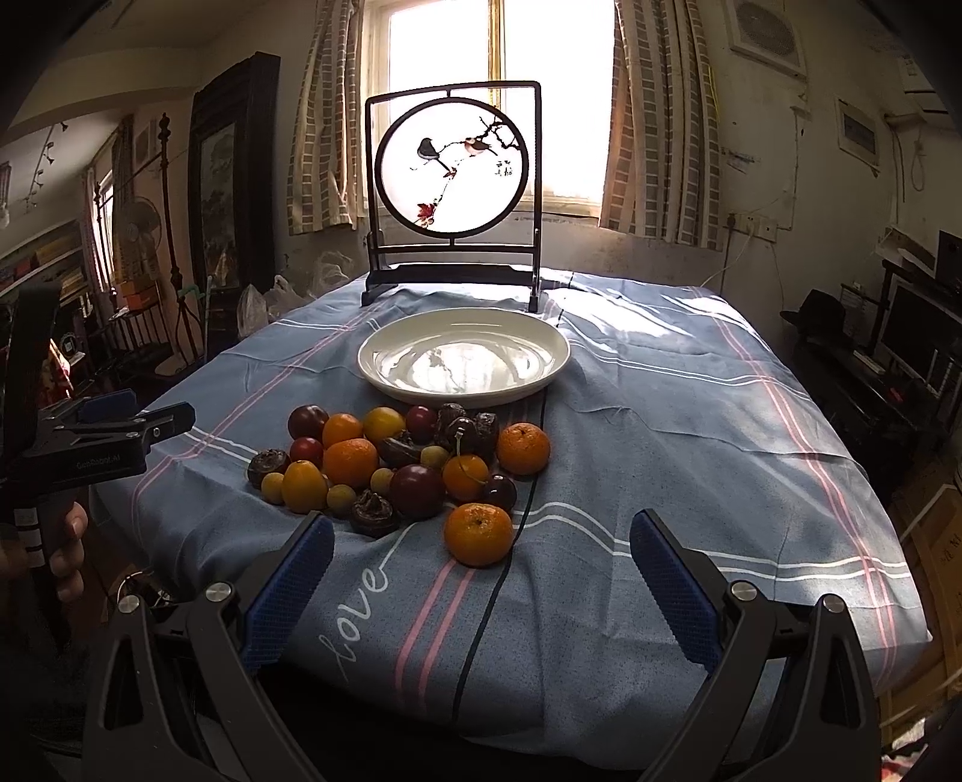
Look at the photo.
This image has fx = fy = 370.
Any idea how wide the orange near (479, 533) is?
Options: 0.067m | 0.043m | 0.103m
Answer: 0.043m
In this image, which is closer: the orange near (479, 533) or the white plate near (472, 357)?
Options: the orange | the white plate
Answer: the orange
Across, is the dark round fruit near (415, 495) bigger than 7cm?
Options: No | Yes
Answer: No
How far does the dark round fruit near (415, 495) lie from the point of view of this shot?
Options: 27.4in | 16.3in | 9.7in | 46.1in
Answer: 9.7in
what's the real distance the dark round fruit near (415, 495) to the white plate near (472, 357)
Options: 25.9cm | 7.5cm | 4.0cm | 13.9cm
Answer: 25.9cm
